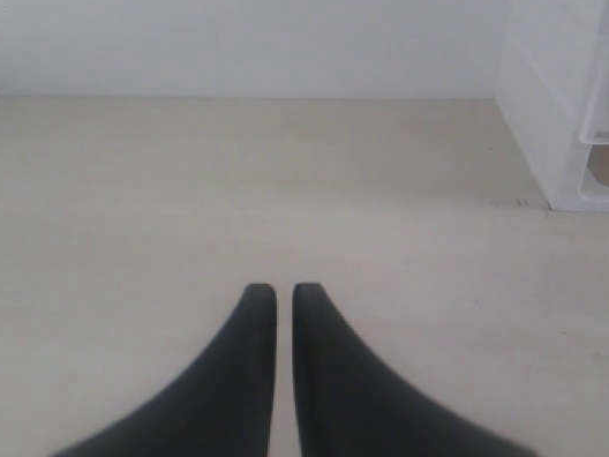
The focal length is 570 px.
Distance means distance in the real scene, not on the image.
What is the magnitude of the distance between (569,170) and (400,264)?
0.14 m

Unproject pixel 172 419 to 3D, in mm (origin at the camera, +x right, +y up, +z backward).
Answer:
(-15, -22, -67)

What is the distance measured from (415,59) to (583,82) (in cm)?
22.6

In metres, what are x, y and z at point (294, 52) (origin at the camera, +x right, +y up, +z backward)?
(-0.010, 0.187, -0.593)

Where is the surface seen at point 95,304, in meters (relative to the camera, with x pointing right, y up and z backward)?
(-0.131, -0.047, -0.358)

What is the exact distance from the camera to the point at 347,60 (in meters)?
0.59

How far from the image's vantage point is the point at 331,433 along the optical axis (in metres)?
0.07

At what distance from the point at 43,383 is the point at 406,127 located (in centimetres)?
38.9

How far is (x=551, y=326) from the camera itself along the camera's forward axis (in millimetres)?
339

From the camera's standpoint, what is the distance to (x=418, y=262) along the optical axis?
0.39 m

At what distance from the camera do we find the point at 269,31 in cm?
58.1

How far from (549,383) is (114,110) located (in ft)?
1.61

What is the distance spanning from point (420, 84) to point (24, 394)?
1.546 ft

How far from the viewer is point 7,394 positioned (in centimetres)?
30.3

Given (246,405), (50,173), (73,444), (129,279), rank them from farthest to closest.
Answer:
1. (50,173)
2. (129,279)
3. (73,444)
4. (246,405)

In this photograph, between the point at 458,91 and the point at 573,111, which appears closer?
the point at 573,111

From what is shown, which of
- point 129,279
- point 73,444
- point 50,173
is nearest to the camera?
point 73,444

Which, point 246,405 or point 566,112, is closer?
point 246,405

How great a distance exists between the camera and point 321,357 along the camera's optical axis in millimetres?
86

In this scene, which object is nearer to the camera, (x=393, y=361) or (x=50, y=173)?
(x=393, y=361)

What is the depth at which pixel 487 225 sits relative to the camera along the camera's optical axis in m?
0.42

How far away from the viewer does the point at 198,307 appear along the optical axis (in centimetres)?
35.4

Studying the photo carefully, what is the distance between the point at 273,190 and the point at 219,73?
212 millimetres
